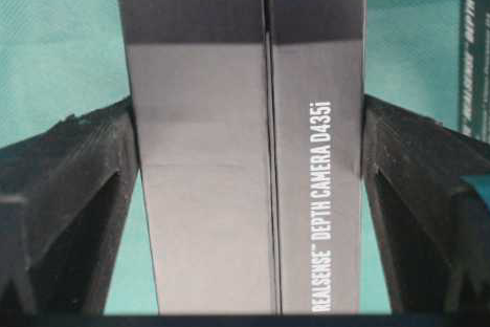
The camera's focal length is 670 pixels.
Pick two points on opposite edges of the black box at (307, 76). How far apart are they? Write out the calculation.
True span: about 1.9 cm
Edge pixels: (272, 76), (361, 76)
Span in the image = 361 - 272 = 89 px
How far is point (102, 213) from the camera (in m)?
0.138
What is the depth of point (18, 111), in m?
0.246
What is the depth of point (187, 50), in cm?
14.2
